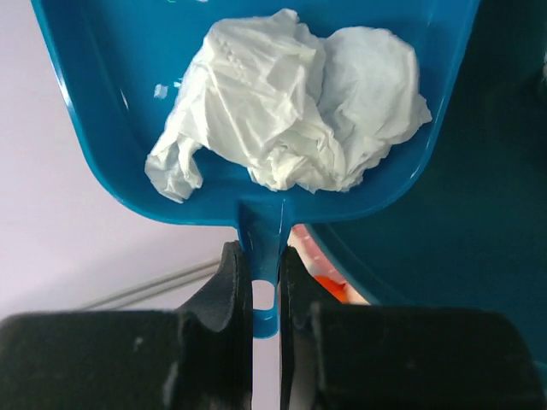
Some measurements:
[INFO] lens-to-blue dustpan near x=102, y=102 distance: 10.8cm
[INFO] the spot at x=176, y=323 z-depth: 3.3cm
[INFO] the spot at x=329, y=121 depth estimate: 10.0cm
